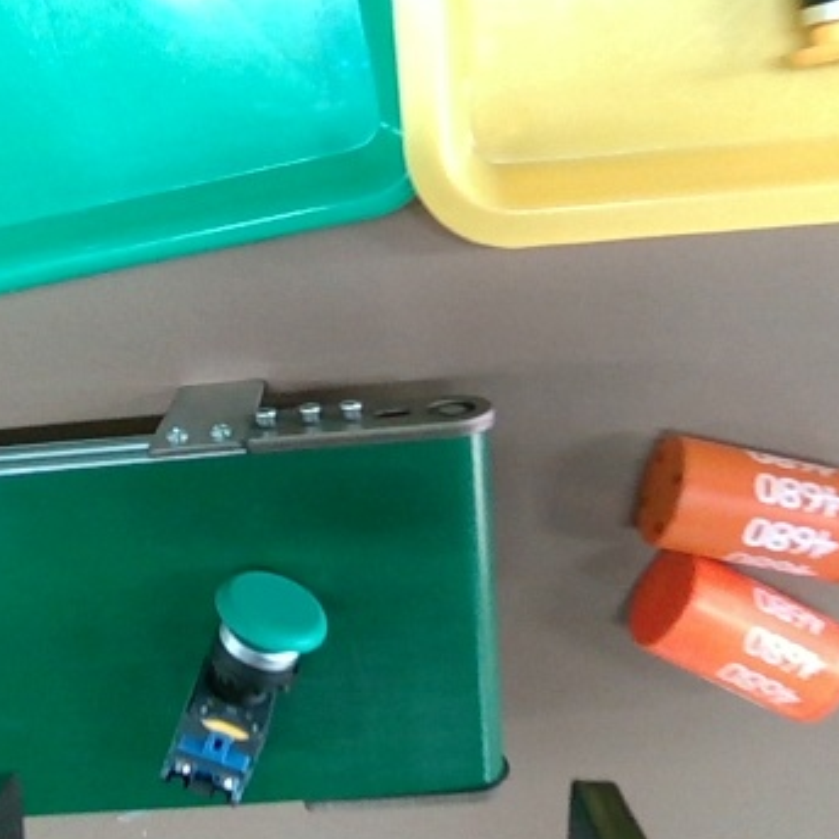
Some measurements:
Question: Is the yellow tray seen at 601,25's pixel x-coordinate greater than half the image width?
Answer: Yes.

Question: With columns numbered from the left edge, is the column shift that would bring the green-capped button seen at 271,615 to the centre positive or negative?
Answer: Positive.

